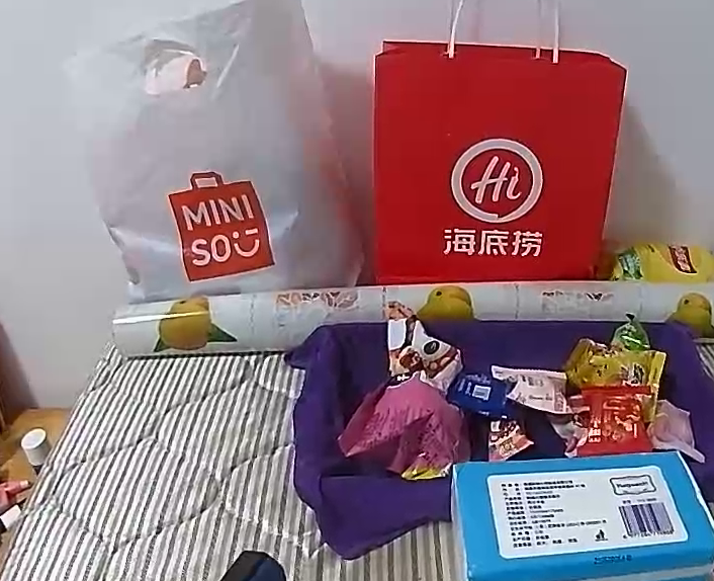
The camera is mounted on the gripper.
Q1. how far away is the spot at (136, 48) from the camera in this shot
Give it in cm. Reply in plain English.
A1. 48.9 centimeters or so.

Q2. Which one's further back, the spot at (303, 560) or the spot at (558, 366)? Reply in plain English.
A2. The spot at (558, 366), it's more distant.

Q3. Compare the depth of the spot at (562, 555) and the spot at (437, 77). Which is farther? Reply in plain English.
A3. My answer is the spot at (437, 77).

